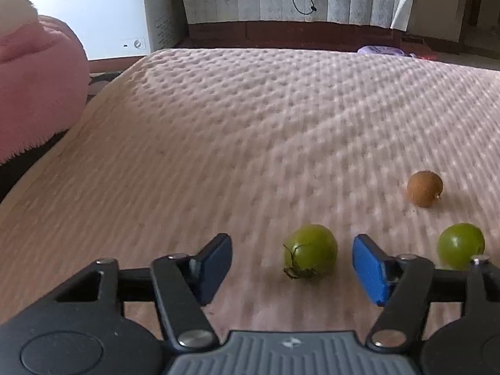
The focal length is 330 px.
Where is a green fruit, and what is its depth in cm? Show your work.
Pixel: (312, 246)
Opposite edges: (283, 251), (337, 251)
Size in pixels = 337 − 283 = 54 px
Physical size ≈ 2.8 cm
Distance = focal length × physical size ÷ size in pixels = 330 × 2.8 ÷ 54 = 17.1 cm
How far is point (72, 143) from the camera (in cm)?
25.2
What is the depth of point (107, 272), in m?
0.083
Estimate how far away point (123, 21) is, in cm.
135.7
